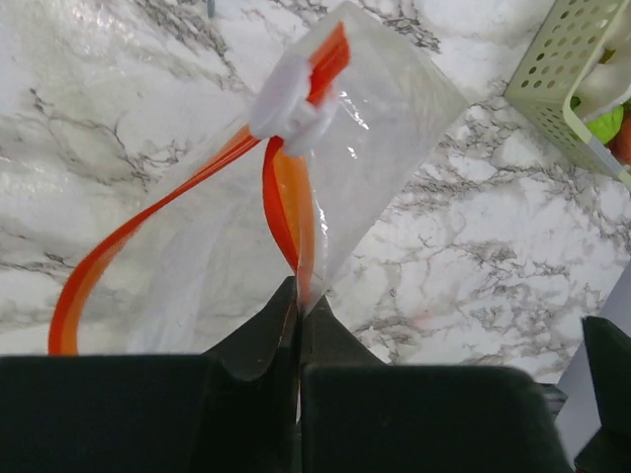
What's the difference between how far the spot at pixel 605,398 is and how far the spot at pixel 381,440 is from the camera? A rough figure will do. Reply in plain English.
=> With the spot at pixel 381,440 set to zero depth, the spot at pixel 605,398 sits at 8 in.
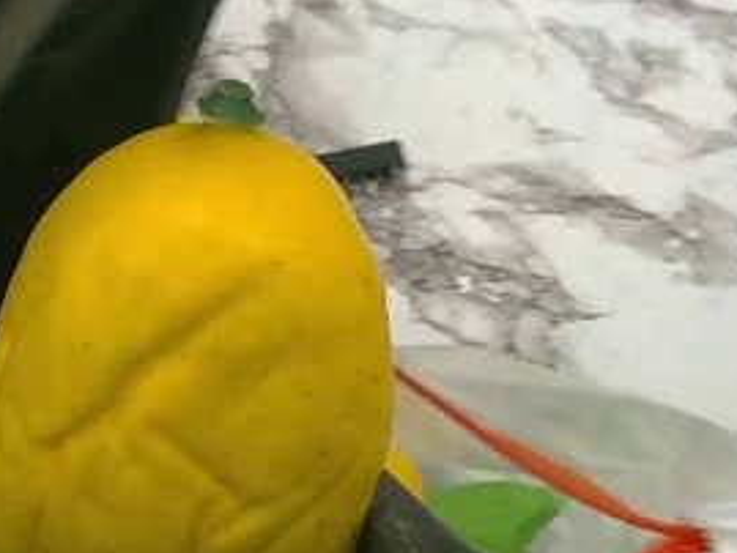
What's the difference between how far the spot at pixel 450,165 is and how far the spot at pixel 631,444 is from the camera? A rough figure will do. Reply in plain English.
=> With the spot at pixel 631,444 set to zero depth, the spot at pixel 450,165 sits at 3 in.
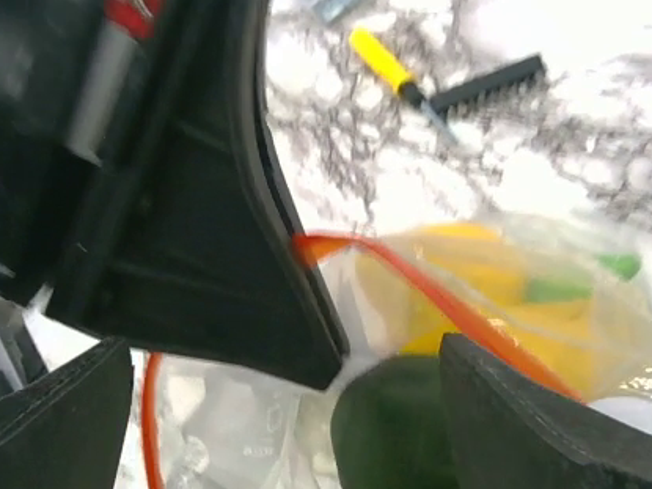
What's the difference between how far the spot at pixel 525,0 is and how far the spot at pixel 572,404 is from the camera? A rough figure will do. Reply in plain English.
=> With the spot at pixel 572,404 set to zero depth, the spot at pixel 525,0 sits at 14 in.
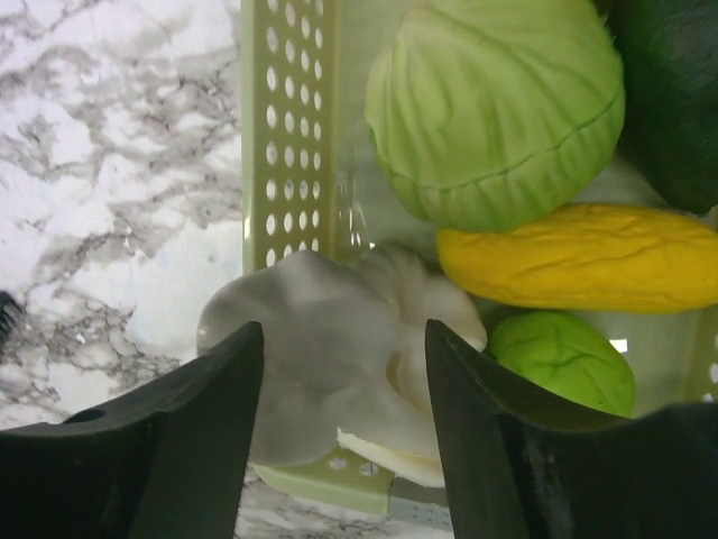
What's the difference between how far the spot at pixel 17,75 is and how far the spot at pixel 558,450 is from the camera? A rough figure will do. Reply in plain English.
=> With the spot at pixel 558,450 set to zero depth, the spot at pixel 17,75 sits at 10 in.
